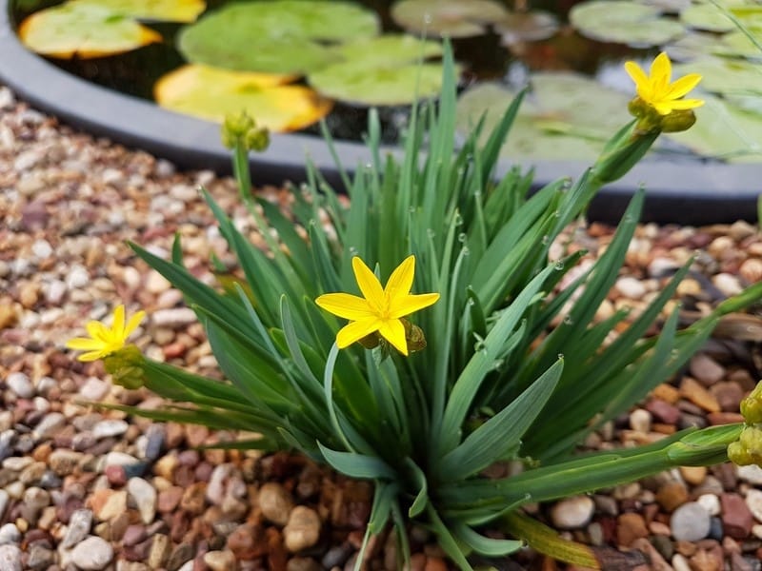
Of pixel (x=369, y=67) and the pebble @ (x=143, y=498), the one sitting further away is pixel (x=369, y=67).
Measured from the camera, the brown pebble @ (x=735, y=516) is 0.346 meters away.
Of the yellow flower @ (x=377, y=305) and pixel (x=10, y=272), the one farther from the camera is pixel (x=10, y=272).
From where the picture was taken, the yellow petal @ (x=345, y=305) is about 0.252 meters away.
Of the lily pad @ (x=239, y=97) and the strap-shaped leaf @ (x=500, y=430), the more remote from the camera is the lily pad.
